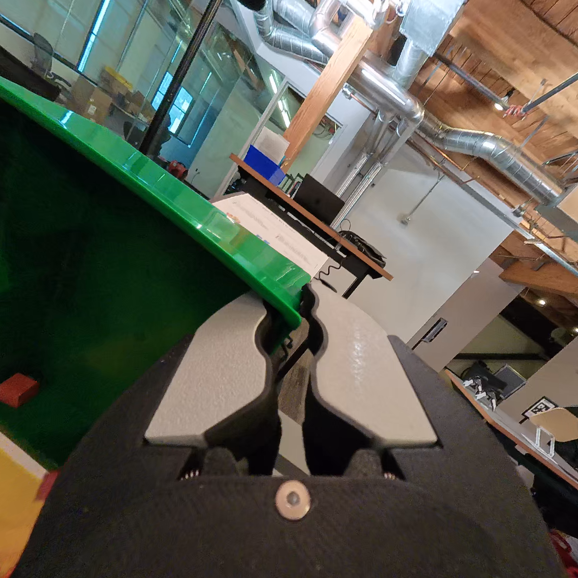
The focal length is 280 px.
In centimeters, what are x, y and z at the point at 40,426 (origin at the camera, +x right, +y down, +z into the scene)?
(-19.7, 11.0, 21.9)

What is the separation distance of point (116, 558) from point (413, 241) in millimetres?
4984

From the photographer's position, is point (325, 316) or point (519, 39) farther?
point (519, 39)

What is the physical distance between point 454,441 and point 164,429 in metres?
0.065

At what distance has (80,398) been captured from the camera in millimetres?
235

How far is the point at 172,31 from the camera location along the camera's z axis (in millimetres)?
5043

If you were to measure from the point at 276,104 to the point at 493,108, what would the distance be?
264.5 centimetres

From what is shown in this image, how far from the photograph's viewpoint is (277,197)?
1796 millimetres

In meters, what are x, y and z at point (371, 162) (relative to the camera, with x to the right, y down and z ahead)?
(1.251, -1.887, 4.428)

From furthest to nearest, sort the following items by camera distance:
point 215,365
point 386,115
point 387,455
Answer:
point 386,115, point 215,365, point 387,455

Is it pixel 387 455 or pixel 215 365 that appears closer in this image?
pixel 387 455

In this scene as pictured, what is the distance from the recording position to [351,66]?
255.0 centimetres

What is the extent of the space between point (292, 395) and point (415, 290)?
3260mm

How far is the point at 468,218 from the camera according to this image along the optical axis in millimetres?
4398

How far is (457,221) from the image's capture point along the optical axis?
4.426m

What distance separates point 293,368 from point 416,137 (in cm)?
367.7

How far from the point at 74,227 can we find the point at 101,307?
0.200ft

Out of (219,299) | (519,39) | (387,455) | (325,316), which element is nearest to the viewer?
(387,455)

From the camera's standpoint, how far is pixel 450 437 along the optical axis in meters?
0.061

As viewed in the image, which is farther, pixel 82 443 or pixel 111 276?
pixel 111 276

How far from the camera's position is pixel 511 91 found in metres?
2.998

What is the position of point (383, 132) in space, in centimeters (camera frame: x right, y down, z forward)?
(112.4, -183.3, 348.4)

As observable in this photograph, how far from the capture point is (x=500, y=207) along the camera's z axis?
417.4 cm
